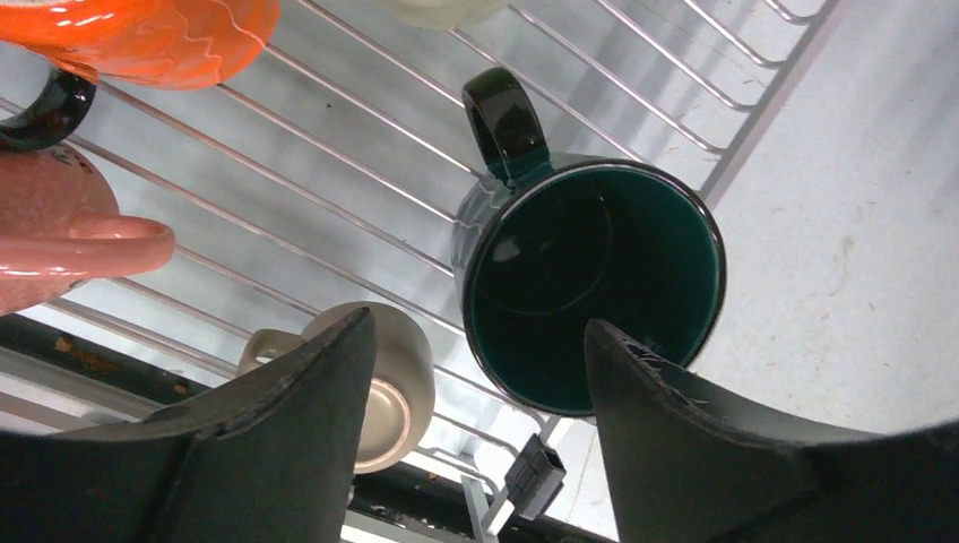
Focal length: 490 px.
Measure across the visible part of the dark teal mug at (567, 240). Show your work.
Real size ≈ 7.7 cm
Opposite edges: (484, 371), (619, 160)
Size in the image = √((619 - 484)² + (371 - 160)²) = 250 px
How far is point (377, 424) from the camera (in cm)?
19.0
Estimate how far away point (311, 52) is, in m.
0.239
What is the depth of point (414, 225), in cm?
27.0
